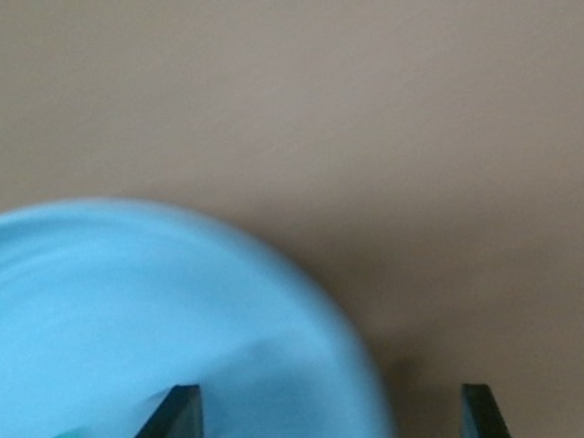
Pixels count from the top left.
Quick one: depth of the blue plate at pixel (109, 301)? 8.7 inches
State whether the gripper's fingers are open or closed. open
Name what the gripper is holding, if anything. nothing that can be seen
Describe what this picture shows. A blurry close-up shows part of a round, light blue object on a plain brownish surface, with two dark gripper tips at the bottom edge.
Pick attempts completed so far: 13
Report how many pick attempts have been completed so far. 13 pick attempts have been completed so far.
